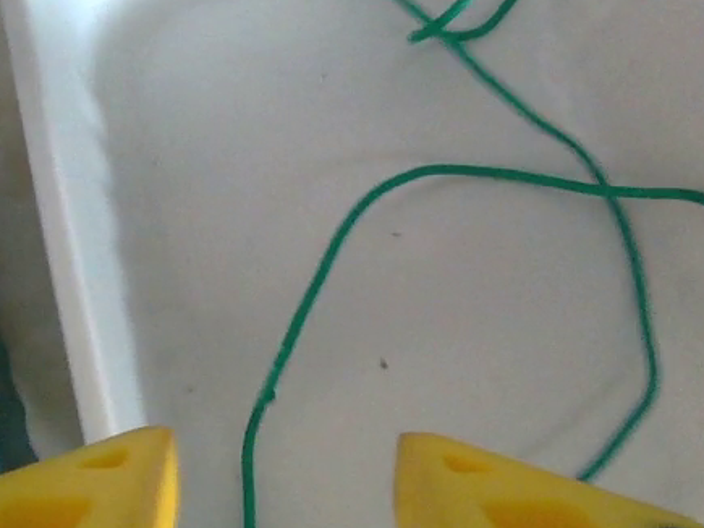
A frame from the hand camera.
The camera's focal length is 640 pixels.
**Question:** depth of the surface at (468, 374)
[meters] Roughly is fine. Leave out the unit.
**Answer:** 0.18

**Question:** how far between the surface at (468, 374) and the surface at (63, 519)
[meters] Roughly is fine. Leave out the unit.
**Answer:** 0.13

**Question:** camera distance: the surface at (308, 439) less than the surface at (63, 519)? Answer yes or no.
**Answer:** No.

**Question:** Estimate the distance between the camera and the surface at (18, 481). [meters] Roughly is fine. Leave out the unit.
**Answer:** 0.07

